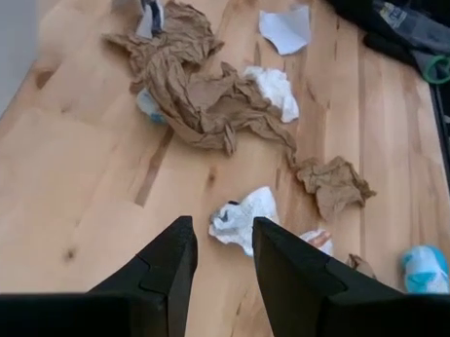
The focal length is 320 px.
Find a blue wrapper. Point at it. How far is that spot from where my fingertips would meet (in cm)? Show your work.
Where the fingertips would meet: at (225, 233), depth: about 11.0 cm
Blue wrapper: at (423, 268), depth: about 30.7 cm
Ahead = object depth - fingertip depth = 30.7 - 11.0 = 19.7 cm
Right of the fingertips: about 21.3 cm
Down from the fingertips: about 6.9 cm
Distance = sqrt(ahead^2 + right^2 + down^2) = sqrt(19.7^2 + 21.3^2 + 6.9^2) = 29.8 cm
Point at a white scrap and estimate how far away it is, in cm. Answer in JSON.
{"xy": [285, 29], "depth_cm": 45.9}
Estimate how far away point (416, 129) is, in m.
0.459
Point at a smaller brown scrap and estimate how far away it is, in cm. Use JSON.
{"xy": [333, 184], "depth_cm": 34.1}
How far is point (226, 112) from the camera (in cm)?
34.1
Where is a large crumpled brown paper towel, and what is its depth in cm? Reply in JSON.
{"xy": [184, 83], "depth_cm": 29.7}
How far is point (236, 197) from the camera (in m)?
0.310
